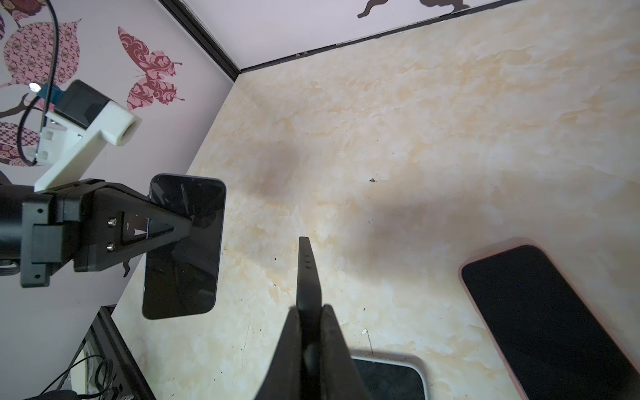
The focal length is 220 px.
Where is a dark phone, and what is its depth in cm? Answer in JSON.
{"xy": [181, 270], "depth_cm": 24.2}
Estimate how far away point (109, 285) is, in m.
0.59
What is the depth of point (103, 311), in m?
0.56
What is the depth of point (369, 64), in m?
0.43
